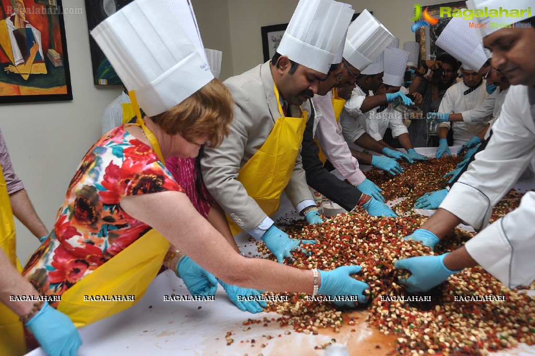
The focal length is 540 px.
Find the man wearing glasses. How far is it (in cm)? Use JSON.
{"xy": [333, 131], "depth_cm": 267.0}
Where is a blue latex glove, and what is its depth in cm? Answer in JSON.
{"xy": [423, 271], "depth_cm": 150.5}
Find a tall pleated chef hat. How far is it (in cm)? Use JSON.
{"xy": [365, 41], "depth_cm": 287.6}
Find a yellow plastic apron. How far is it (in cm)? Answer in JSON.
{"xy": [118, 269], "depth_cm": 143.1}
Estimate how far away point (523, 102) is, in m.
1.635
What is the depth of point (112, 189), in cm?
134.9
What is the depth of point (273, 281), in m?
1.426
